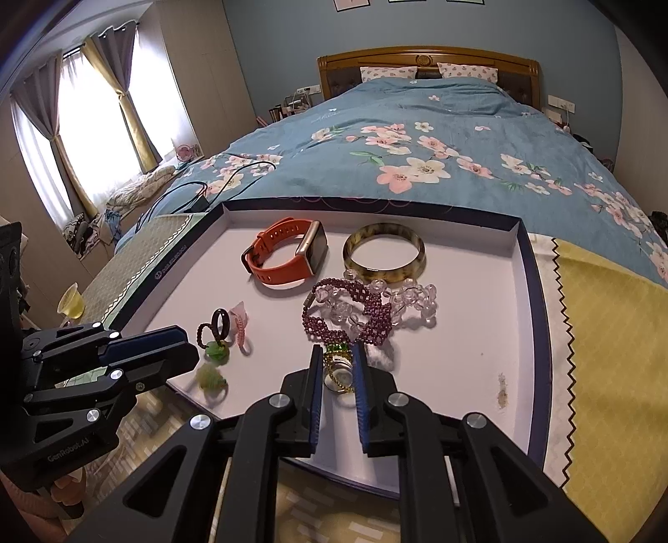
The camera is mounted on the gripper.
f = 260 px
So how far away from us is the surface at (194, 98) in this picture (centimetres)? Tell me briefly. 159.3 centimeters, roughly.
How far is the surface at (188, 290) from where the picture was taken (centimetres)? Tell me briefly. 21.5 centimeters or so.
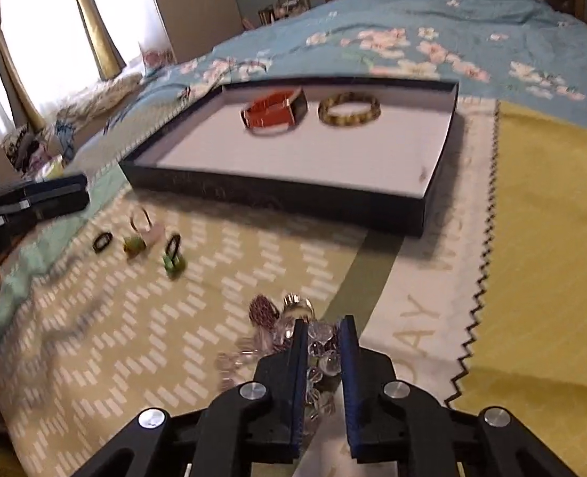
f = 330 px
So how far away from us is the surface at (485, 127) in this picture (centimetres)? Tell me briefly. 24.6 centimeters, roughly.
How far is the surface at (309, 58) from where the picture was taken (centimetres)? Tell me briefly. 62.7 centimeters or so.
